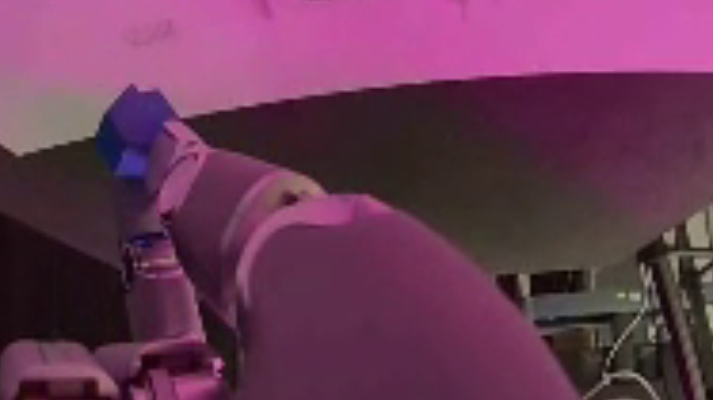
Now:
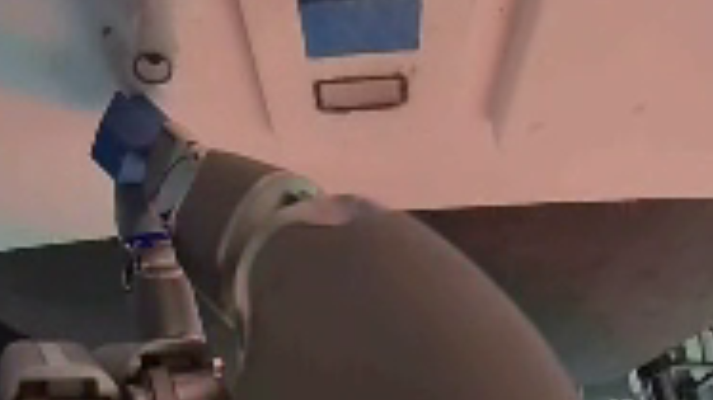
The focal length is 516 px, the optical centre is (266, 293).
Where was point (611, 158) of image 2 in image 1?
[573, 31]
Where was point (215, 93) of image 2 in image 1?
out of view
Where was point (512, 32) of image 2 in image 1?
out of view
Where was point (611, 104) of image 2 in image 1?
out of view
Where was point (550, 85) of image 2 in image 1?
out of view
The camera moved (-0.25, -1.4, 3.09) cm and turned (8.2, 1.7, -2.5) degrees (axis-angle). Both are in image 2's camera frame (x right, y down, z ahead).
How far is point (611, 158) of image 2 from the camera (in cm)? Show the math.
Same point in image 1: (573, 31)
Lens distortion: too large to triangulate
Depth by eye ≈ 15.4 cm
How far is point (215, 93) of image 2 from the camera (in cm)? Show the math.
Same point in image 1: out of view, so can't triangulate
Depth by eye ≈ 14.0 cm
